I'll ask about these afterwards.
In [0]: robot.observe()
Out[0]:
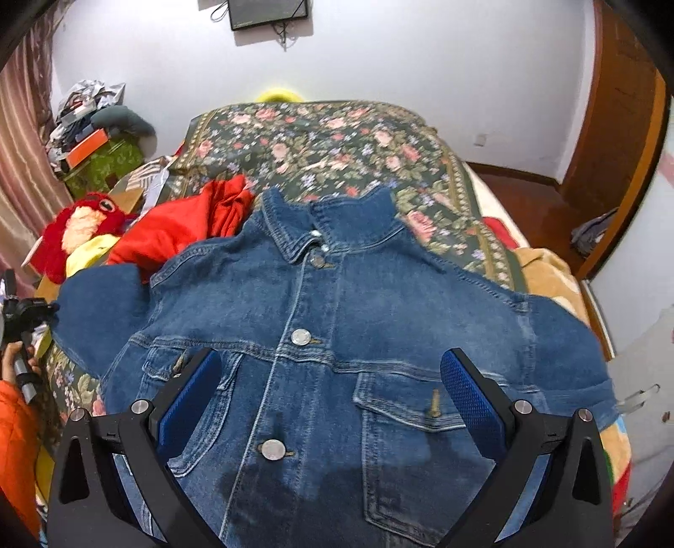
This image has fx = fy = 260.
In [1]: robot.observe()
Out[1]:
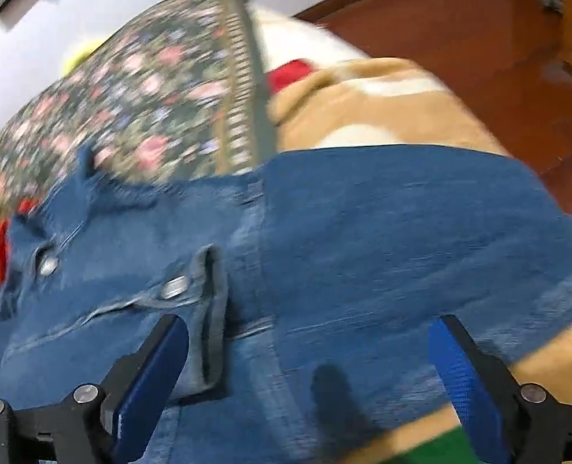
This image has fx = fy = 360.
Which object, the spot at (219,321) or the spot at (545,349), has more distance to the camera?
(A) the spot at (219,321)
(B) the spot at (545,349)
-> A
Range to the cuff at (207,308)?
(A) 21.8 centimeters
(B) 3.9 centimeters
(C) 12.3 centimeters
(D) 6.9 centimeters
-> A
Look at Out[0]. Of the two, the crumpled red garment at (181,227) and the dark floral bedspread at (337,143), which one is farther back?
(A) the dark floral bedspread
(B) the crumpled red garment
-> A
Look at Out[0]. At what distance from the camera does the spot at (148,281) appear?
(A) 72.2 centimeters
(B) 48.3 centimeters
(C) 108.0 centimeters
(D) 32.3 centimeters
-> D
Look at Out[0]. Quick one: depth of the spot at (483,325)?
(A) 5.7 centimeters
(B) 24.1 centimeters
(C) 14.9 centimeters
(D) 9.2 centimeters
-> B
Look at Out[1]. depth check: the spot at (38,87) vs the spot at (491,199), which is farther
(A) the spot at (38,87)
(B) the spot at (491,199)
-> A
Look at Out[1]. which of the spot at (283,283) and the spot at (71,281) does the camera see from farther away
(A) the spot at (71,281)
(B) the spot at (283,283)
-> A
